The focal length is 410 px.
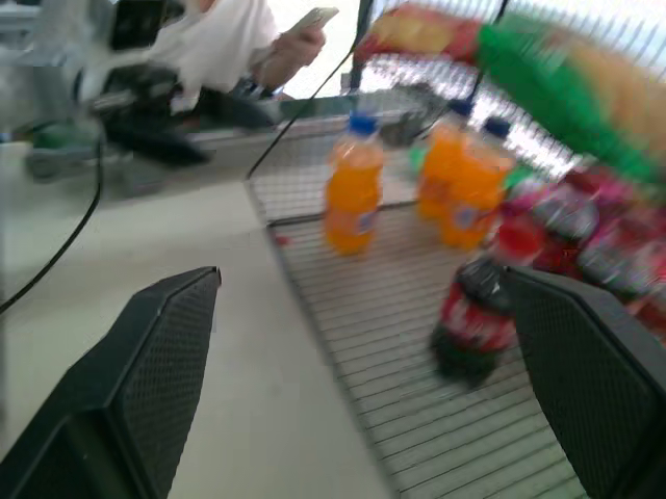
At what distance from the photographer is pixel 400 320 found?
0.416 meters

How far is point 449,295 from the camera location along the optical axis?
33.2 cm

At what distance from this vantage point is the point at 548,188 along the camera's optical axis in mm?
303

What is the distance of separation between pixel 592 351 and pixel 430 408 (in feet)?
0.993

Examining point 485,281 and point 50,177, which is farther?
point 50,177

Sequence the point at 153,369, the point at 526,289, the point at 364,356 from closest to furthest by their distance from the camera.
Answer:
the point at 153,369, the point at 526,289, the point at 364,356

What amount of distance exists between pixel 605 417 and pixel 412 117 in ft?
2.339

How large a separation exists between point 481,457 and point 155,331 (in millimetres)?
325

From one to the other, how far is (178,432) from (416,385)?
1.038ft

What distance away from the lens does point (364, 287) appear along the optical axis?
449 mm

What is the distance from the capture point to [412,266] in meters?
0.484

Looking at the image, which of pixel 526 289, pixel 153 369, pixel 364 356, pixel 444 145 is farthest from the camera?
pixel 444 145

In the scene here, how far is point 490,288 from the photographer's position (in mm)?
298

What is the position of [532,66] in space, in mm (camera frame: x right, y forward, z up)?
(106, 211, 95)

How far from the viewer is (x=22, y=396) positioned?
31.5 centimetres

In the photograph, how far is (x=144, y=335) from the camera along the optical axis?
0.214 feet

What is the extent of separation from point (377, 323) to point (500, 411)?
0.435 ft

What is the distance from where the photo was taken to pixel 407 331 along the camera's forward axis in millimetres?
407

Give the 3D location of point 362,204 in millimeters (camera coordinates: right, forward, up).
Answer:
(38, 437, 47)

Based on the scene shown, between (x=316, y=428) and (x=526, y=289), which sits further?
(x=316, y=428)

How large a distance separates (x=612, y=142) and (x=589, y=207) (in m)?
0.103

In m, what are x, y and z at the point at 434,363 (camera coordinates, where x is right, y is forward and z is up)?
(0.099, 0.379, -0.107)

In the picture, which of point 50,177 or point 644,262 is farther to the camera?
point 50,177
